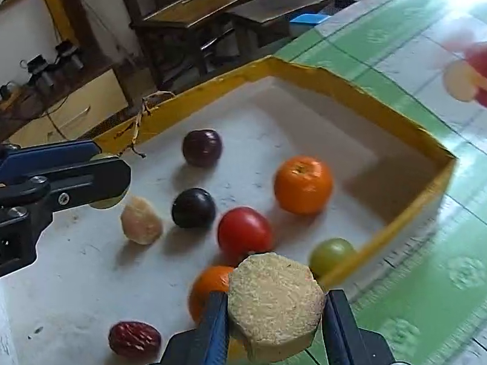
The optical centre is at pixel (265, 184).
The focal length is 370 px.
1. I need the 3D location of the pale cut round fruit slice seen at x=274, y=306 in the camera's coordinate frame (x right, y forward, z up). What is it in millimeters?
(2, 111, -30)
